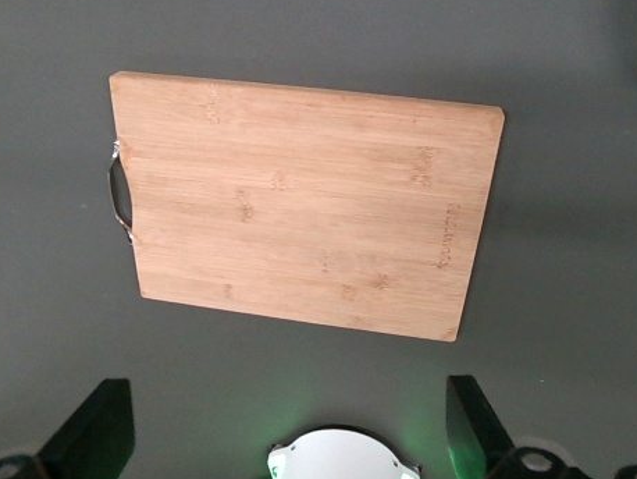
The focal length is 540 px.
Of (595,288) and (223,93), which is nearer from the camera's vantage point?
(223,93)

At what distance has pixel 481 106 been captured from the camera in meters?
0.424

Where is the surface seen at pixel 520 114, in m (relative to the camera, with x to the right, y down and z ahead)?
(0.163, -0.101, 0.427)

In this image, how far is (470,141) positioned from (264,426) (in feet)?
1.426

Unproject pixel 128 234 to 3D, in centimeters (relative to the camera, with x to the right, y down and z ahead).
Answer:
(-19.1, -0.5, 54.6)

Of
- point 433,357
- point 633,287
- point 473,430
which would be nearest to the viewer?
point 473,430

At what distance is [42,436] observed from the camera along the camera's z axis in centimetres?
76.3

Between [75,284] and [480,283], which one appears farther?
[75,284]

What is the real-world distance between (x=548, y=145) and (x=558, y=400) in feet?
0.951

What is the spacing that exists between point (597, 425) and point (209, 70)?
21.15 inches

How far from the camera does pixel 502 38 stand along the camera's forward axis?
1.308 feet

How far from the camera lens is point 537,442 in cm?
60.8

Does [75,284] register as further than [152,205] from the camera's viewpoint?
Yes

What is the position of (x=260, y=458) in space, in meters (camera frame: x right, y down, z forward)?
(-0.074, 0.280, 0.707)

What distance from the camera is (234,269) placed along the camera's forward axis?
1.774ft

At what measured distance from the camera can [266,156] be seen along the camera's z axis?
1.537 ft

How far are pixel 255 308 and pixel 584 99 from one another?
0.361 meters

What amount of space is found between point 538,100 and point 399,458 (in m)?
0.453

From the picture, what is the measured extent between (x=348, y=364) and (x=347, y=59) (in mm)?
328

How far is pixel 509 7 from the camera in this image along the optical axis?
38.7cm

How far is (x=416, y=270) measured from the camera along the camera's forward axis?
50.4 centimetres

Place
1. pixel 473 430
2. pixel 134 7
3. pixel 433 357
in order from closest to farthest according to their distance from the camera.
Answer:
pixel 473 430 < pixel 134 7 < pixel 433 357

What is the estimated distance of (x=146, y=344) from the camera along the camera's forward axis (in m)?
0.633
